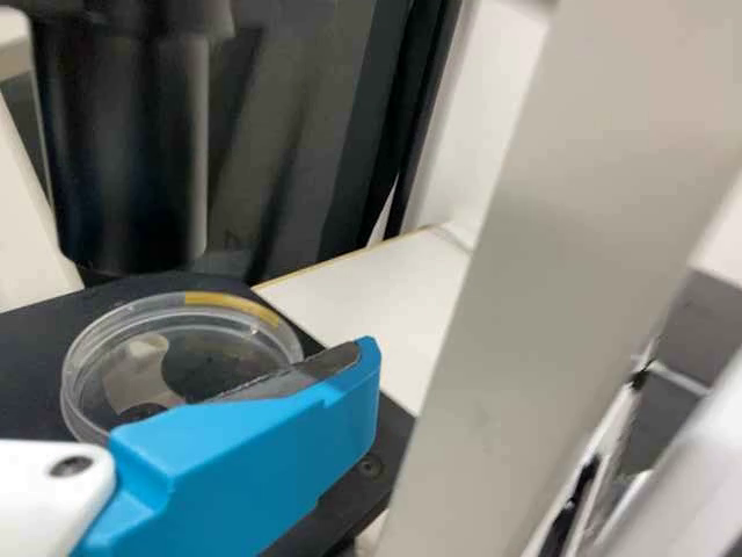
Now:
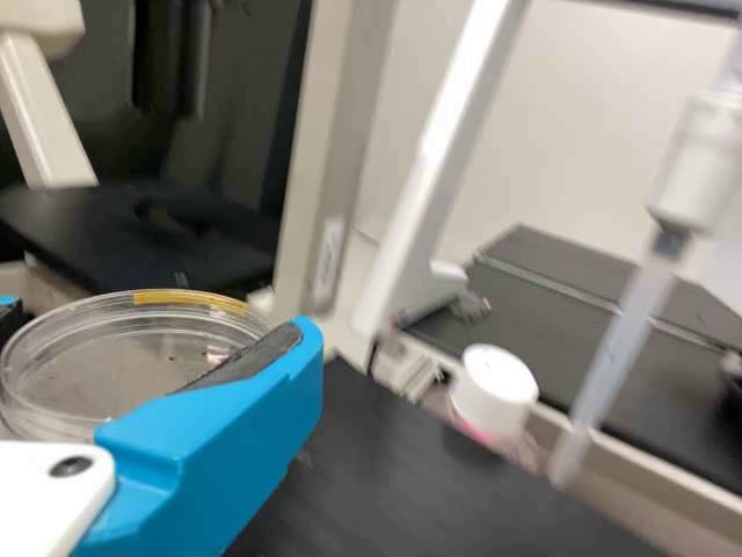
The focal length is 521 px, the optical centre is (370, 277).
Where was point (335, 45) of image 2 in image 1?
[558, 273]
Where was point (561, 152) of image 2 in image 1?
out of view
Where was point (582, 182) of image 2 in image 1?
out of view
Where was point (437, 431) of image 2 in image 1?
out of view
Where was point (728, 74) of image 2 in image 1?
out of view
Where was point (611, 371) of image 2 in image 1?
out of view
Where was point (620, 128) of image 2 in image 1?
out of view
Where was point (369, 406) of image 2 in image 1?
out of view
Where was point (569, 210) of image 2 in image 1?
out of view
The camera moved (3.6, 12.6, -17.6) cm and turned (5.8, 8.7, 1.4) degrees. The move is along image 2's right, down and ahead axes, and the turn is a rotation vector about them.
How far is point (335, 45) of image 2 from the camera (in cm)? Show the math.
Match in image 1: (558, 273)
Lens distortion: small
Corrected for the turn = (558, 273) rotated by (-5.8, -8.7, -1.4) degrees = (474, 322)
Shift in y = 322 − 45 = 277 px
Pixels from centre = 322 − 277 = 45 px
Depth = (focal length × move down − pixels from centre × move ahead) / shift = (521 × 12.6 − 45 × (-17.6)) / 277 = (6564.6 − (-792)) / 277 = 7356.6 / 277 = 26.6 cm
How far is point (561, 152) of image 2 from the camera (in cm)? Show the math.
Match in image 1: out of view, so can't triangulate
Depth by eye ≈ 88.9 cm
